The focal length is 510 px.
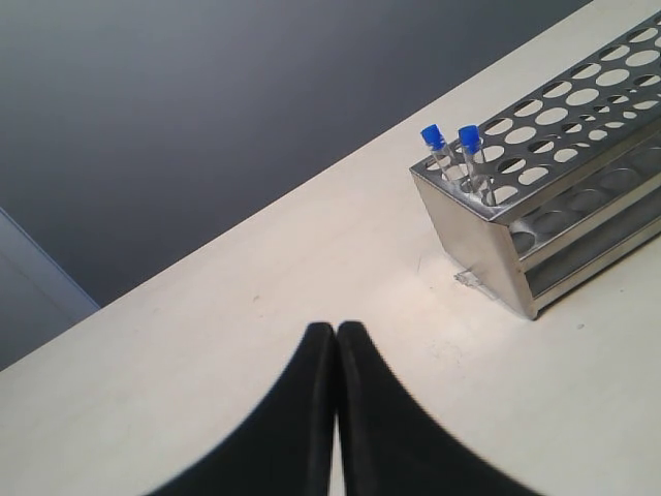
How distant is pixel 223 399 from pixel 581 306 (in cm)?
29.2

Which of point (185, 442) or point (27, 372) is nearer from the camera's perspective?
point (185, 442)

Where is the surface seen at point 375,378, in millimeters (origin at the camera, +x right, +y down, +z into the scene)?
(8, 28, 92)

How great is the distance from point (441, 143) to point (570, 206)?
9.7 cm

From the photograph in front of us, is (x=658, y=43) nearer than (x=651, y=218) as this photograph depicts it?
No

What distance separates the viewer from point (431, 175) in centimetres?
38.8

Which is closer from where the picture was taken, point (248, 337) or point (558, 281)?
point (558, 281)

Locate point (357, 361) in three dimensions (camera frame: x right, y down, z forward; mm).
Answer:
(6, 27, 100)

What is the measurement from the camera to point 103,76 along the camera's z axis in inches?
35.88

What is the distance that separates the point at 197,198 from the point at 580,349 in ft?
2.760

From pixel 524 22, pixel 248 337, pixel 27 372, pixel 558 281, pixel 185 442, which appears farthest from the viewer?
pixel 524 22

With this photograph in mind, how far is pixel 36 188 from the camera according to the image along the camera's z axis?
3.181 feet

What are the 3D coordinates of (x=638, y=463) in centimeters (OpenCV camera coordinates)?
(14.8, 11.4, 24.5)

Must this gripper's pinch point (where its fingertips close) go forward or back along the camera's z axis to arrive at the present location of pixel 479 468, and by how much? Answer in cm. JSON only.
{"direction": "back", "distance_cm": 5.7}

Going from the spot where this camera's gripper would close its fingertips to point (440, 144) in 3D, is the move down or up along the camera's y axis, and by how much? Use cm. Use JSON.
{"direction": "up", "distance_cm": 9.1}

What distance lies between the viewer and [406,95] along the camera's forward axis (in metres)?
1.042

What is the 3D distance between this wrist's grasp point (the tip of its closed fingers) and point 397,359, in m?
0.273

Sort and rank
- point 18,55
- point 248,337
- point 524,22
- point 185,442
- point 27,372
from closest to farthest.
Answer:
1. point 185,442
2. point 248,337
3. point 27,372
4. point 18,55
5. point 524,22

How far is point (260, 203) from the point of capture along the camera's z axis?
3.502 ft

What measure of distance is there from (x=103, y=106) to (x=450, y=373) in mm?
825

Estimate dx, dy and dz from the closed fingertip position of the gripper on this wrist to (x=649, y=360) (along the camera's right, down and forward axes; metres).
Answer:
(0.177, 0.043, 0.167)

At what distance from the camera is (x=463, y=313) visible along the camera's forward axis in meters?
0.384

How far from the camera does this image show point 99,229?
1.017m

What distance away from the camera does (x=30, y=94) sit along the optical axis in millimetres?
908

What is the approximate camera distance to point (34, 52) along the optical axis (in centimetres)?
88.4

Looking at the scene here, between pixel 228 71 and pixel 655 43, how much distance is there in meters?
0.711

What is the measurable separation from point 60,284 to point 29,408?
47.7 centimetres
